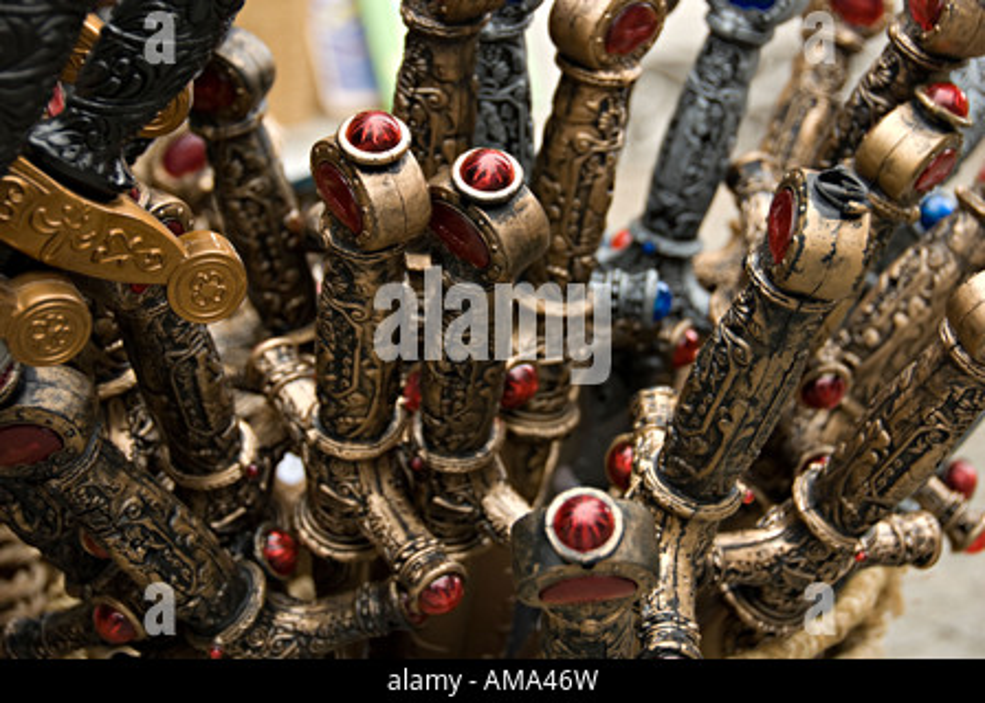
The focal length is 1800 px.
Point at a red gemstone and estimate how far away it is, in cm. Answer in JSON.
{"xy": [588, 589], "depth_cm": 44.4}
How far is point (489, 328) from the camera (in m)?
0.50
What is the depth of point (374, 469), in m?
0.54
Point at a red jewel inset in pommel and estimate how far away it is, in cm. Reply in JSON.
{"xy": [781, 225], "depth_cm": 44.8}
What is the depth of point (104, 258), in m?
0.43
